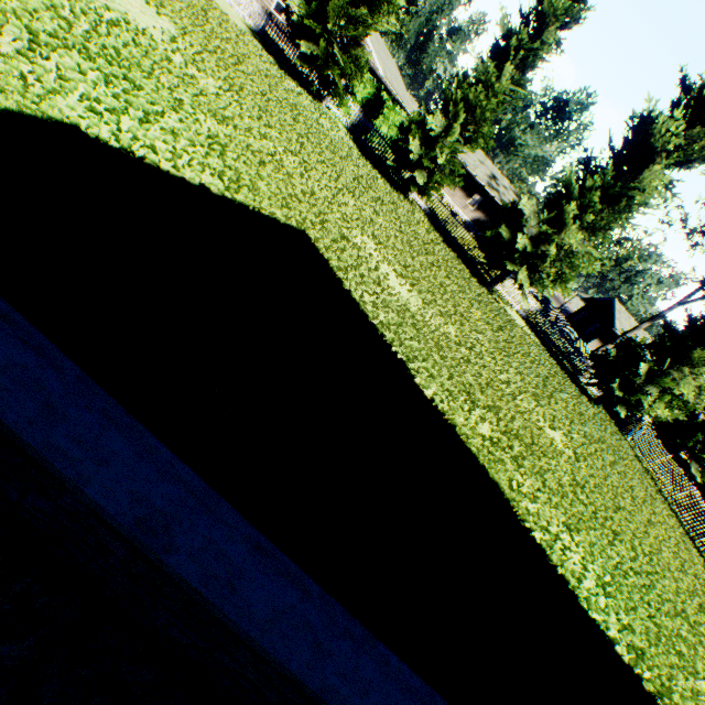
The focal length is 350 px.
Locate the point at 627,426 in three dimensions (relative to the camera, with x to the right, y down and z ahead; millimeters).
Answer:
(17409, 4710, 22328)

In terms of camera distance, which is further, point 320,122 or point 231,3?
point 231,3

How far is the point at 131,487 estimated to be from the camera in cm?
146

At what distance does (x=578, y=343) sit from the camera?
3378cm

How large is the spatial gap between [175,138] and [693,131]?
1968 centimetres

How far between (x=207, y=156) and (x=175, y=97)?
6.00ft

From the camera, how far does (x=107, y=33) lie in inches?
246

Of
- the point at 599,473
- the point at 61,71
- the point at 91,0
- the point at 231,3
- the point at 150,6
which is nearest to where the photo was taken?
the point at 61,71

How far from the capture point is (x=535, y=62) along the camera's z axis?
15172 mm

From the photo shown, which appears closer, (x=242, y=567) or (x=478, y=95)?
(x=242, y=567)

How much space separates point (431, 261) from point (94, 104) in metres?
11.2

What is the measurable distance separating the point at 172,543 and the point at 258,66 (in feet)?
56.8

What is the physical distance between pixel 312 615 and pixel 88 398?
1.40 metres

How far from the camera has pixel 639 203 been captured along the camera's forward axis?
15164 millimetres

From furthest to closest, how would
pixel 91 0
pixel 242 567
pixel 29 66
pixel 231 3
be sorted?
1. pixel 231 3
2. pixel 91 0
3. pixel 29 66
4. pixel 242 567

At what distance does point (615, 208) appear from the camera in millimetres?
16078

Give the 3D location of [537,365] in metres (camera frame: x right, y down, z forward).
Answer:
(8.05, 0.55, 15.38)

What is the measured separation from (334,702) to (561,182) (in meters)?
20.7

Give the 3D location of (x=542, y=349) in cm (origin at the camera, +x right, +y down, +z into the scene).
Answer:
(1065, -15, 1977)

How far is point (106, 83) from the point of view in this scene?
511 centimetres

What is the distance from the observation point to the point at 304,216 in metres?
7.20

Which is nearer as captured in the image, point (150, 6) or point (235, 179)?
point (235, 179)

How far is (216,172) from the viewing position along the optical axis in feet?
18.9
